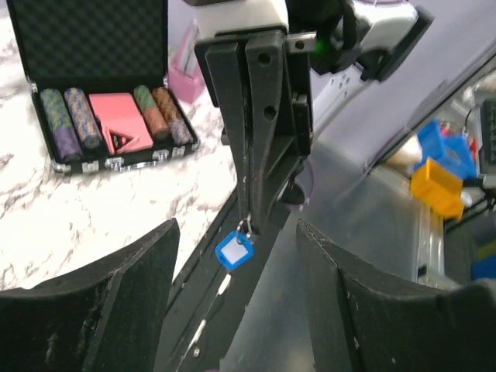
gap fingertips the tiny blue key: 7 cm
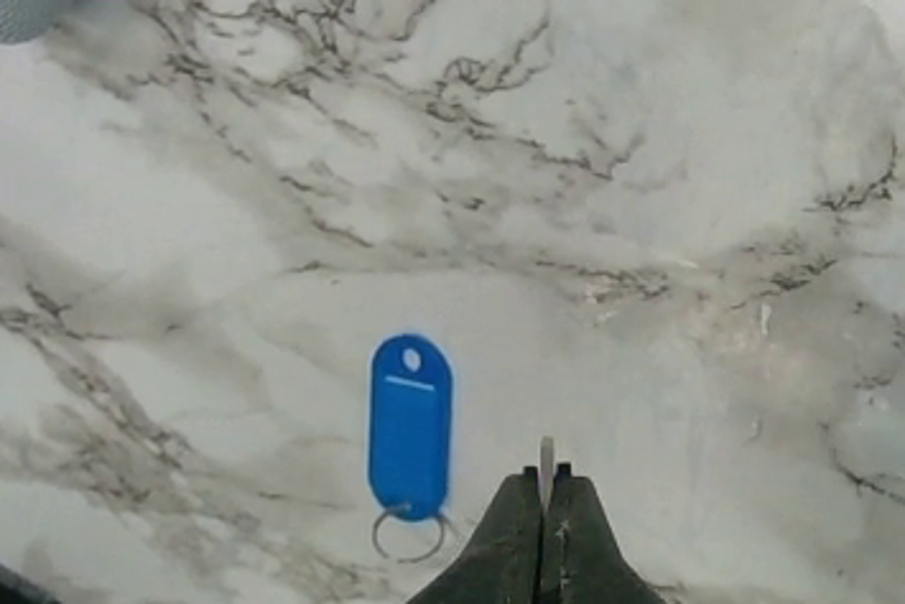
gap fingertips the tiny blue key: 11 cm
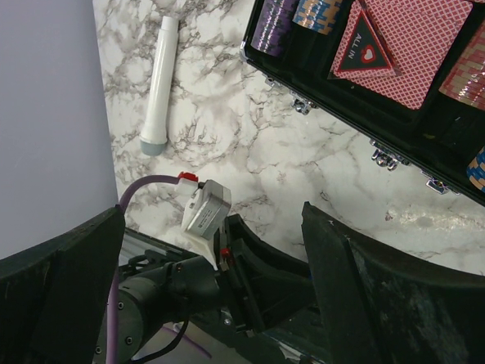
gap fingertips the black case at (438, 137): 19 cm
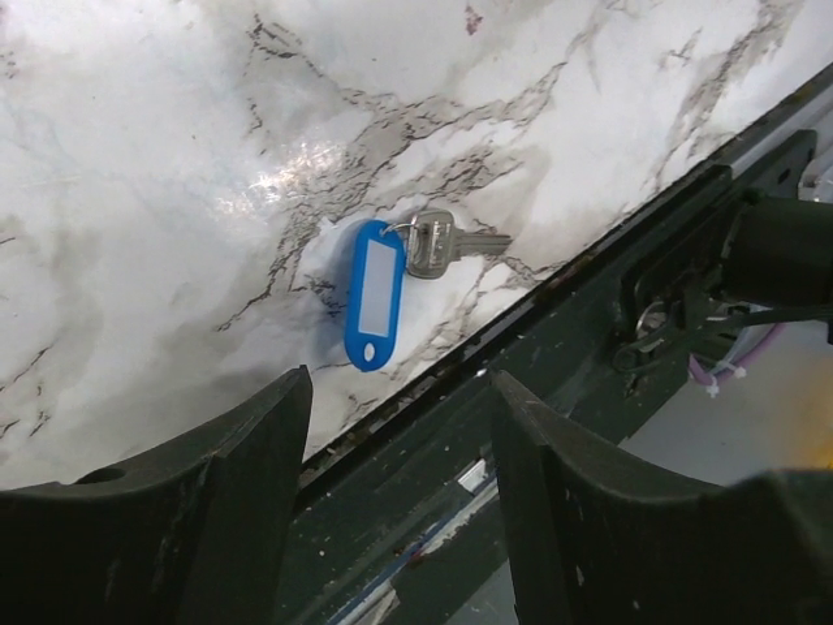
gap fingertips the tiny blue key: 3 cm
